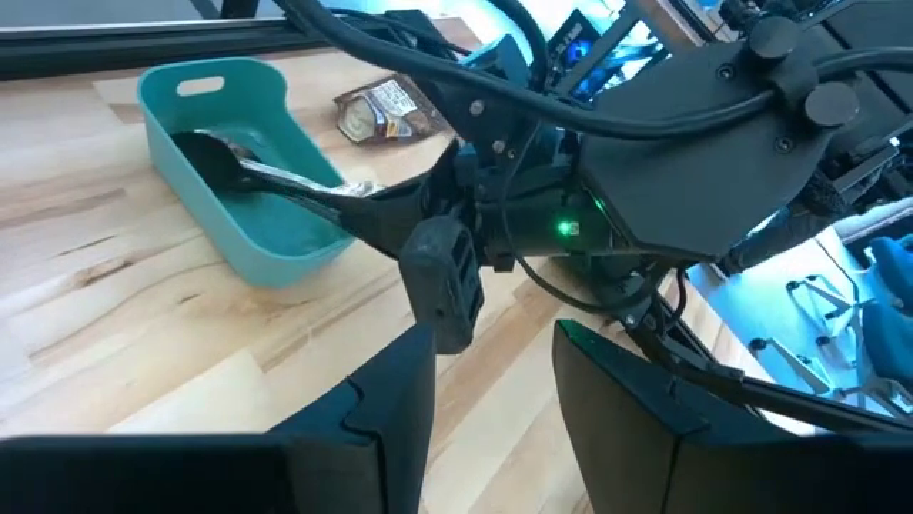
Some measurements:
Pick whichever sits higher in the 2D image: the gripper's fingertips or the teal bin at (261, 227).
The teal bin at (261, 227).
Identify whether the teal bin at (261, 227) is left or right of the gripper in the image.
Left.
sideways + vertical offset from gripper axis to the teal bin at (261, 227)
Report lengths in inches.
Left: 6.0 in, down: 1.3 in.
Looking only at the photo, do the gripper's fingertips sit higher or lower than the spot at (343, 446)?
Higher.
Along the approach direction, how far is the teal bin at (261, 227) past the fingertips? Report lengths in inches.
8.6 in.
